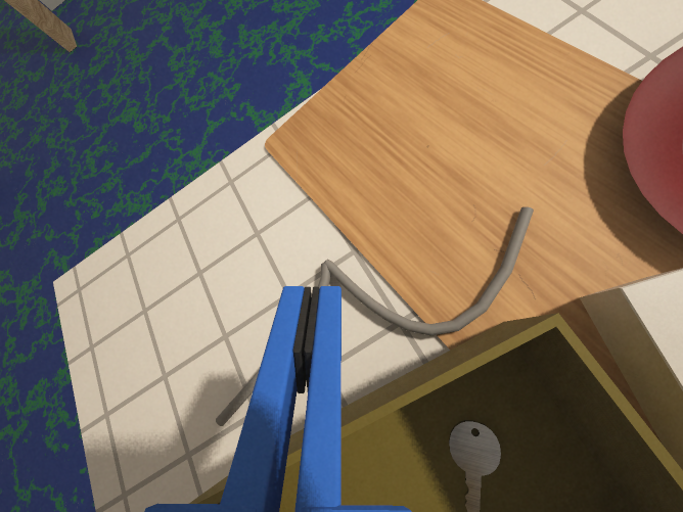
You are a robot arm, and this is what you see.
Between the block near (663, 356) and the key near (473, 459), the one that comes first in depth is the block.
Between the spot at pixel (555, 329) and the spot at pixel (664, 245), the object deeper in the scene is the spot at pixel (664, 245).
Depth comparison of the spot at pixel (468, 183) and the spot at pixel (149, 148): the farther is the spot at pixel (149, 148).
